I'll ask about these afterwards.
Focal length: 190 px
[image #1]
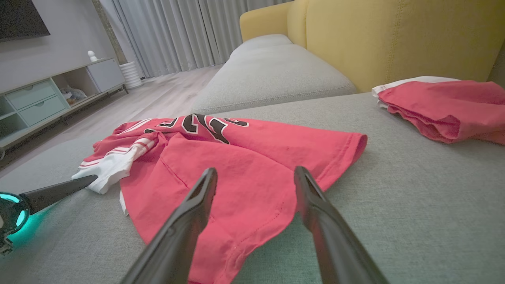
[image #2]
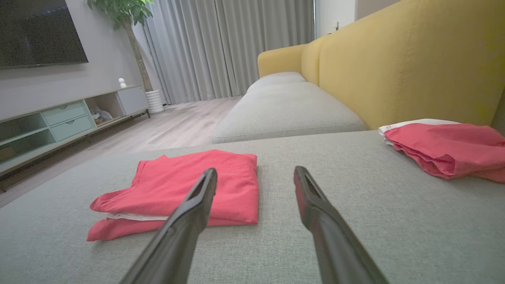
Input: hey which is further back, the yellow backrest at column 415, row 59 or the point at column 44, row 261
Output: the yellow backrest at column 415, row 59
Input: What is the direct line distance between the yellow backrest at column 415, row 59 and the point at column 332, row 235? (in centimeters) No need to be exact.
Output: 62 cm
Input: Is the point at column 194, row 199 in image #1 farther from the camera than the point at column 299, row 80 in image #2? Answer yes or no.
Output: no
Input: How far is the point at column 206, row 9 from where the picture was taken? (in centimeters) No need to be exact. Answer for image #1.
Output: 307 cm
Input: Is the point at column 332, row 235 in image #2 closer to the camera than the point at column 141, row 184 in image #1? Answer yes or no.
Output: yes
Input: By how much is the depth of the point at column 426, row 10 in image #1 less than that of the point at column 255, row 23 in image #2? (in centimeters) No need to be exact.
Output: 284 cm
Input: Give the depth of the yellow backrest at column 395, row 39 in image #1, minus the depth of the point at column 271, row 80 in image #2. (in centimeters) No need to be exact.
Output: -152 cm
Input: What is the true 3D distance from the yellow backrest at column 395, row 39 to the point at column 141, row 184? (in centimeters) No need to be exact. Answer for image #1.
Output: 62 cm
